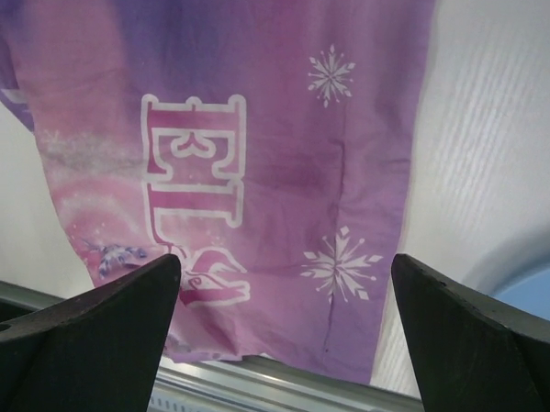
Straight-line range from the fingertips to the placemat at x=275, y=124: 5.2 in.
